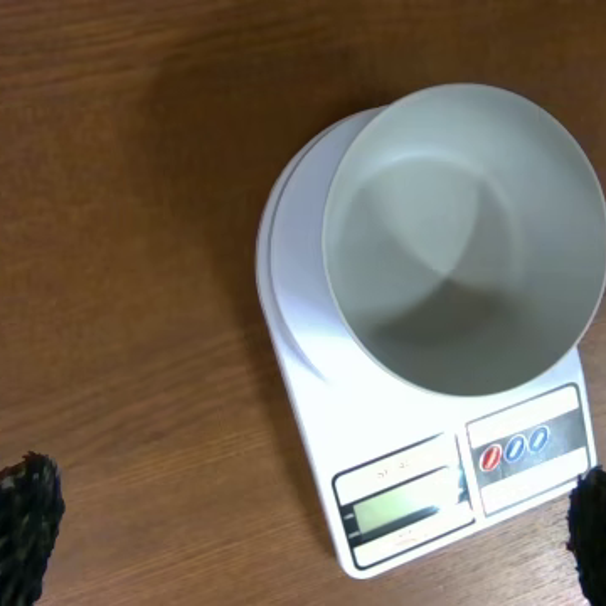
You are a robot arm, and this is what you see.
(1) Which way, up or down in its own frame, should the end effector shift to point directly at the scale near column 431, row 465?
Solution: For pointing at the scale near column 431, row 465, the required vertical shift in the gripper frame is down.
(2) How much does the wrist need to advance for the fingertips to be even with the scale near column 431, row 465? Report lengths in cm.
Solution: In the gripper's forward direction, the gap from the tips to the scale near column 431, row 465 measures 14.2cm.
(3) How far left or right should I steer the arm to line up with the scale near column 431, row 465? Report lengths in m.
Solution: The left-right offset of the scale near column 431, row 465 with respect to the end effector is 0.054m right.
